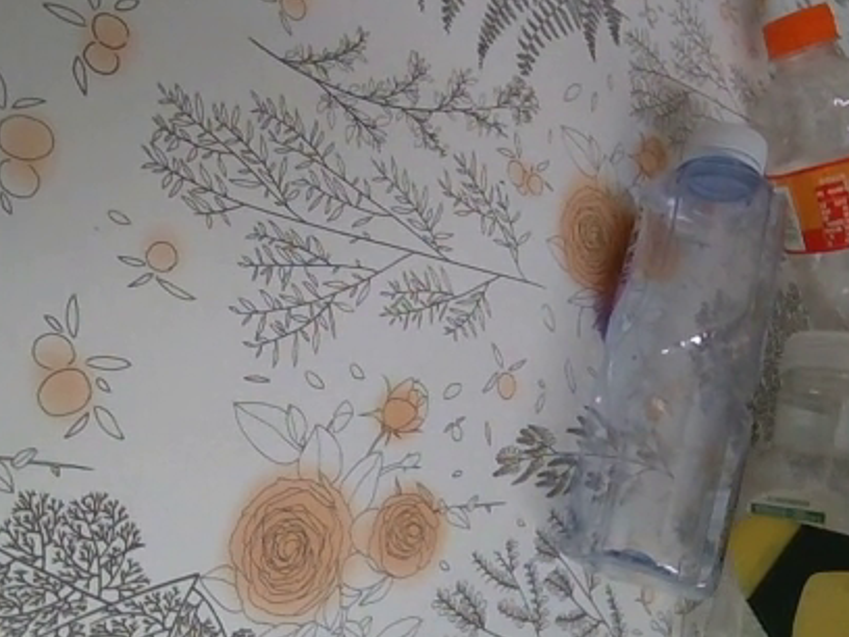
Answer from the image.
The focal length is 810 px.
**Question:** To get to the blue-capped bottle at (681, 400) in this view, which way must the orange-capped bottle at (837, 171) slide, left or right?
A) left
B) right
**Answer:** A

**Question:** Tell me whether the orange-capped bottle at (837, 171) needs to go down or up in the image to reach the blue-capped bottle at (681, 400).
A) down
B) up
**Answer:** A

